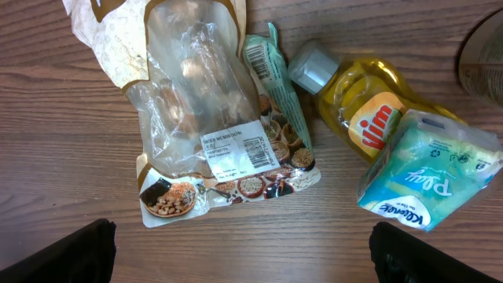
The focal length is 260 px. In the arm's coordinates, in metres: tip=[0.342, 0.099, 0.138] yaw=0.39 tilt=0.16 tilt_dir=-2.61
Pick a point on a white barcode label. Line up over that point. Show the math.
White barcode label: at (238, 149)
Where the gripper would land: (269, 139)
Error right in the picture ≈ -0.022 m
Error up in the picture ≈ -0.011 m
Picture right, in the arm's axes = (cos(yaw), sin(yaw)) = (cos(0.39), sin(0.39)) = (0.925, 0.380)
Picture up, in the arm's axes = (-sin(yaw), cos(yaw)) = (-0.380, 0.925)
Move = error right × picture right + error up × picture up = -0.022 × (0.925, 0.380) + (-0.011) × (-0.380, 0.925) = (-0.016, -0.019) m
Target = tip + move = (0.342, 0.099) + (-0.016, -0.019) = (0.326, 0.080) m
Length of the move = √((-0.016)² + (-0.019)²) = 0.025 m
Lined up before the move (within 0.02 m)? 0.025 ≥ 0.02, so no
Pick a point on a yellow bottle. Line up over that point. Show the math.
Yellow bottle: at (365, 97)
Where the gripper would land: (269, 139)
Error right in the picture ≈ 0.059 m
Error up in the picture ≈ 0.026 m
Picture right, in the arm's axes = (cos(yaw), sin(yaw)) = (cos(0.39), sin(0.39)) = (0.925, 0.380)
Picture up, in the arm's axes = (-sin(yaw), cos(yaw)) = (-0.380, 0.925)
Move = error right × picture right + error up × picture up = 0.059 × (0.925, 0.380) + 0.026 × (-0.380, 0.925) = (0.045, 0.046) m
Target = tip + move = (0.342, 0.099) + (0.045, 0.046) = (0.387, 0.145) m
Length of the move = √(0.045² + 0.046²) = 0.064 m
Lined up before the move (within 0.02 m)? 0.064 ≥ 0.02, so no
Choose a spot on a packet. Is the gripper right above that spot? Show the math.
Packet: at (438, 161)
Where the gripper would land: (269, 139)
Error right in the picture ≈ 0.096 m
Error up in the picture ≈ 0.000 m
Picture right, in the arm's axes = (cos(yaw), sin(yaw)) = (cos(0.39), sin(0.39)) = (0.925, 0.380)
Picture up, in the arm's axes = (-sin(yaw), cos(yaw)) = (-0.380, 0.925)
Move = error right × picture right + error up × picture up = 0.096 × (0.925, 0.380) + 0.000 × (-0.380, 0.925) = (0.089, 0.036) m
Target = tip + move = (0.342, 0.099) + (0.089, 0.036) = (0.431, 0.135) m
Length of the move = √(0.089² + 0.036²) = 0.096 m
Lined up (within 0.02 m)? 0.096 ≥ 0.02, so no
